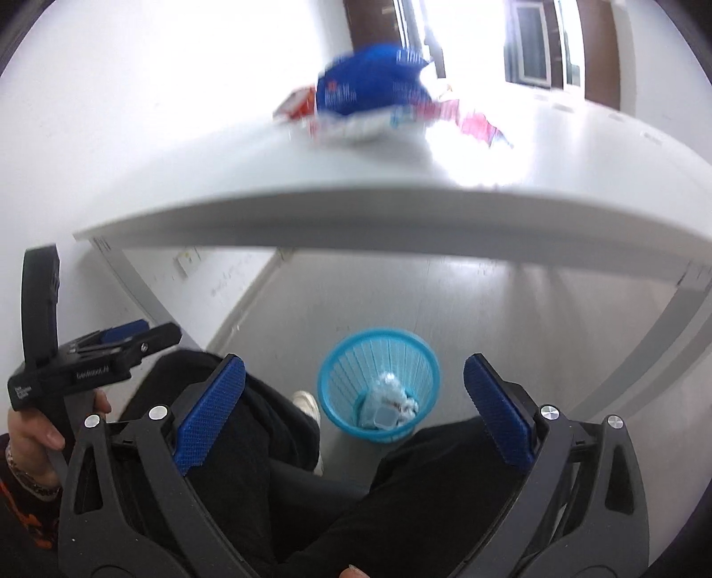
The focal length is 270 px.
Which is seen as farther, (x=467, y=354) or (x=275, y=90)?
(x=275, y=90)

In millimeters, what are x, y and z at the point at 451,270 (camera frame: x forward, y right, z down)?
(1129, 417, -52)

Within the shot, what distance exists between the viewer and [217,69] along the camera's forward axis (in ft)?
2.39

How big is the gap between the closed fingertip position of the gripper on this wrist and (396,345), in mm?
571

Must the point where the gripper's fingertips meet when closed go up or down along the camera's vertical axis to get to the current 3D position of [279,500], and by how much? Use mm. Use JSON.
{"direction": "down", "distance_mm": 237}

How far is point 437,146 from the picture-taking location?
16.6cm

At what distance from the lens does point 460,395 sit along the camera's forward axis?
2.409 feet

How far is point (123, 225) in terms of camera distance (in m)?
0.25

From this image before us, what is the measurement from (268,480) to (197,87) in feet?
3.72

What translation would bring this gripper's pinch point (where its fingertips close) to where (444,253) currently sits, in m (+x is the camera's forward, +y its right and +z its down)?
(0.038, 0.056, -0.055)

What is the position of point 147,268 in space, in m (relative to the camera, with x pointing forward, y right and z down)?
(0.680, -0.645, -0.045)

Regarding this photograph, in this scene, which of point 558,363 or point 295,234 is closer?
point 295,234

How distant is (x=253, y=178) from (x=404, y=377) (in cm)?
69.4

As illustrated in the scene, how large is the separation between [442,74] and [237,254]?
3137 mm

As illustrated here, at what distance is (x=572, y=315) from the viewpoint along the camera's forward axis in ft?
2.69

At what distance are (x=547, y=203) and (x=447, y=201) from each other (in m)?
0.06

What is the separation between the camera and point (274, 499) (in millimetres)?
255

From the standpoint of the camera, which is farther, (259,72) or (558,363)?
(259,72)

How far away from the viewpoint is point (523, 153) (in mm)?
147

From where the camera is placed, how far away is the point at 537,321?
33.42 inches

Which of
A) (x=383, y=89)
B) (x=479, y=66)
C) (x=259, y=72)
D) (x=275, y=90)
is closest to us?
(x=383, y=89)

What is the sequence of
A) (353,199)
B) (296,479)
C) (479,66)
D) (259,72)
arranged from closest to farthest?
1. (353,199)
2. (296,479)
3. (259,72)
4. (479,66)

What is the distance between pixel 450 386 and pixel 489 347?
7.78 inches

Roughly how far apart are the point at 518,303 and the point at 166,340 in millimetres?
1087

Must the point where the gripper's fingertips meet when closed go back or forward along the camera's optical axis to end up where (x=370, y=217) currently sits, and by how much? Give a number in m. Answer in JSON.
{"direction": "forward", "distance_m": 0.026}

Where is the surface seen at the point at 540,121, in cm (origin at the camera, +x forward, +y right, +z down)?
(23.2, 22.6, -19.5)

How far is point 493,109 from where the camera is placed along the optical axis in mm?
285
